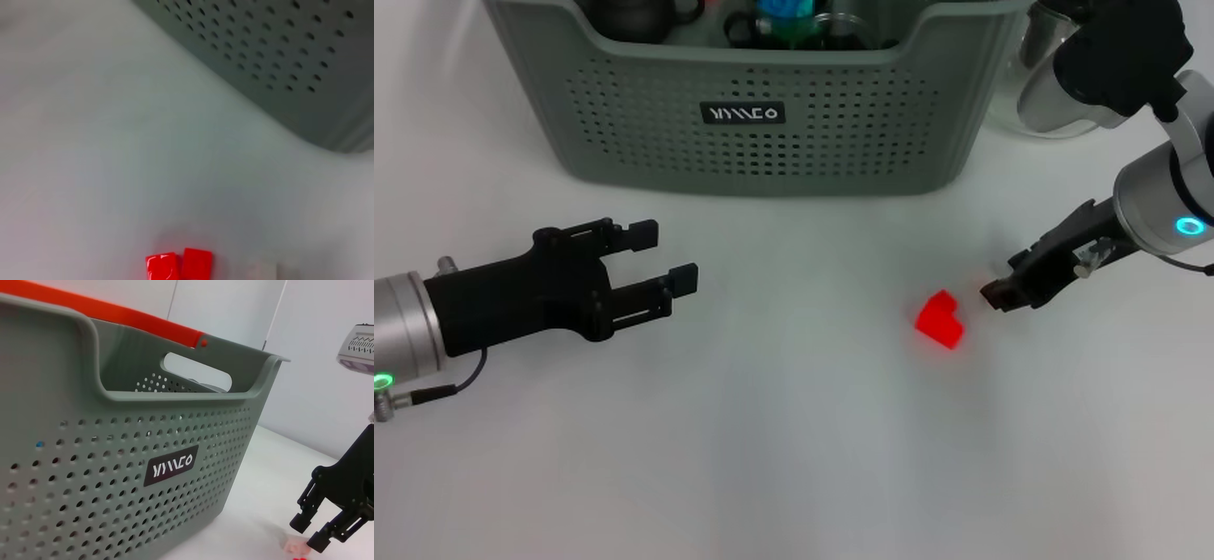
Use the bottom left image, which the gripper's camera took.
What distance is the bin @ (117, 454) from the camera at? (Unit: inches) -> Roughly 8.3 inches.
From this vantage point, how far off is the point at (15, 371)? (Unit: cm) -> Approximately 14.6 centimeters.
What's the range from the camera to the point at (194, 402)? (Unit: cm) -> Roughly 24.8 centimeters.
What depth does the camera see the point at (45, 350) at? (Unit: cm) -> Around 14.9 centimeters.
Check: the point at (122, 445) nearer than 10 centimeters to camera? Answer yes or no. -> no
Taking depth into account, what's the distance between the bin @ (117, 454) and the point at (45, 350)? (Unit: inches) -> Looks like 3.2 inches.
